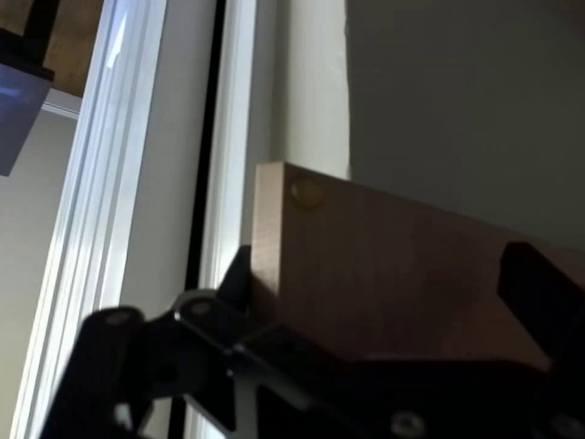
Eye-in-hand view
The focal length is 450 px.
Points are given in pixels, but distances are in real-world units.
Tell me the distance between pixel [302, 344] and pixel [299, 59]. 16.3cm.
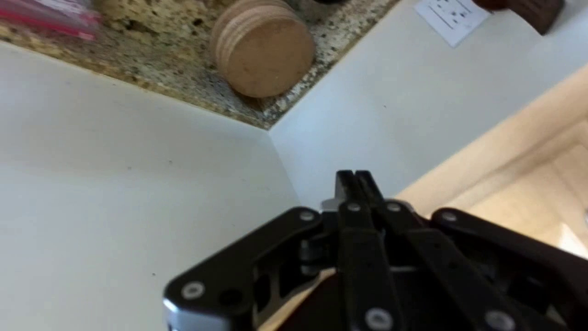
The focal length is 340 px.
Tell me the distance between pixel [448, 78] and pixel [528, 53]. 10.8cm.
